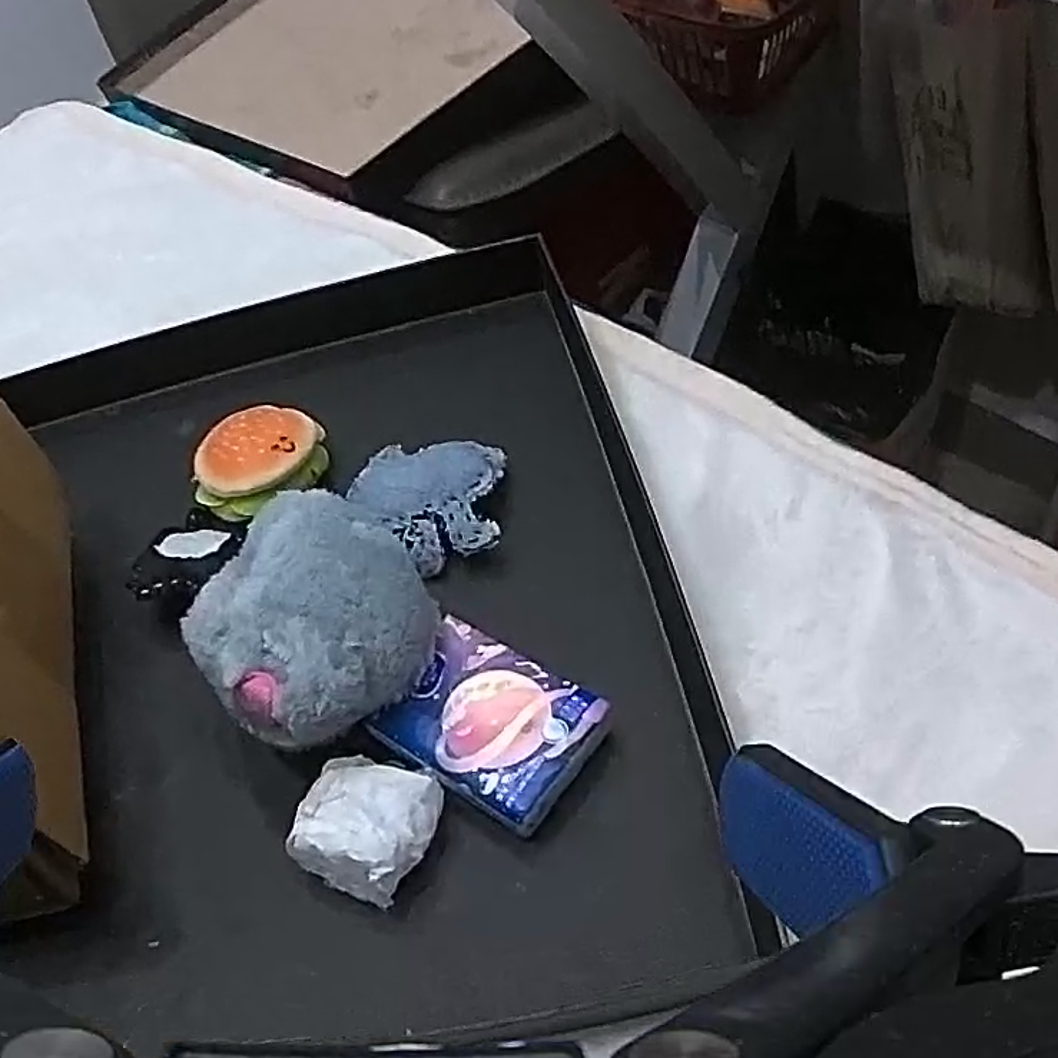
Would the horizontal pixel coordinate of the centre be larger than that of the crumpled white wad?
Answer:
yes
Which way should the camera pan to push the grey plush toy at (311, 637) further from the centre of the view, left or right?
Answer:
right
